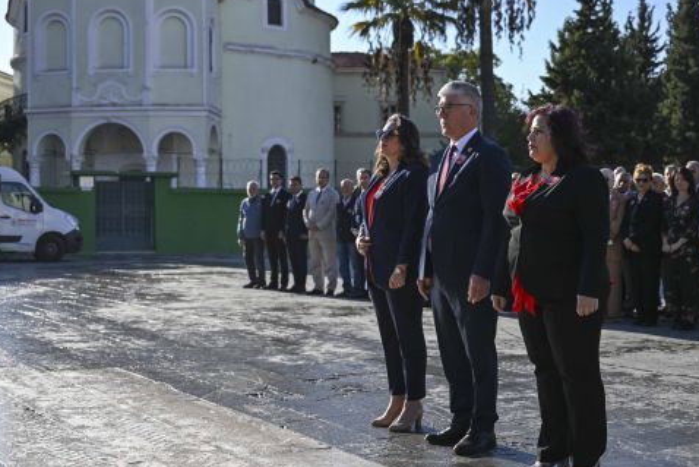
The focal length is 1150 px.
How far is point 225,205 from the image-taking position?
39.4m

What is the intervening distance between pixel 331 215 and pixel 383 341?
12.9 meters

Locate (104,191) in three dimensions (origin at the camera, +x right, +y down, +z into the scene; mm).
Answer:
(-8211, -1423, 38704)

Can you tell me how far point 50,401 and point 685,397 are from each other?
492 centimetres

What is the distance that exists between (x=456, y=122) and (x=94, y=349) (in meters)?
6.63

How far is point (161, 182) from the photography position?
38.8m

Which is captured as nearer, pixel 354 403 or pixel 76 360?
pixel 354 403

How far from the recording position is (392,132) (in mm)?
7466

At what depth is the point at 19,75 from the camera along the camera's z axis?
5233cm

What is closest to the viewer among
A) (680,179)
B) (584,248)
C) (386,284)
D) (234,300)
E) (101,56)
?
(584,248)

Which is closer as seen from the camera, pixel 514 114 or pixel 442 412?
pixel 442 412

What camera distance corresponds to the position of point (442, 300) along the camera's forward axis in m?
7.07

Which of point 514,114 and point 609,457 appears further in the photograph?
point 514,114

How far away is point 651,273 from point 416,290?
28.1 feet

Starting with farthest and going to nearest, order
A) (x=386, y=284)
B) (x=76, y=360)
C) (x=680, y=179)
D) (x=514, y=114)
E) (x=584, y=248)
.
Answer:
(x=514, y=114), (x=680, y=179), (x=76, y=360), (x=386, y=284), (x=584, y=248)

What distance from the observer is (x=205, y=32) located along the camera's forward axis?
149ft

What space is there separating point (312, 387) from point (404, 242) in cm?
275

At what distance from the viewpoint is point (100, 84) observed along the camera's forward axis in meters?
44.4

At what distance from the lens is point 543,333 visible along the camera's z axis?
246 inches

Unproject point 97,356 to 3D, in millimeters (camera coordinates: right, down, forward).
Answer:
(-2535, 1234, 11624)

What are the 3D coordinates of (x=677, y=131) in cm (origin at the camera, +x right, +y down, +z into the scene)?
(1506, -470, 5254)

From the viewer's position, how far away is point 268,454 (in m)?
6.84

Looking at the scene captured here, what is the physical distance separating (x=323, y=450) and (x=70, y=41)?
39.9m
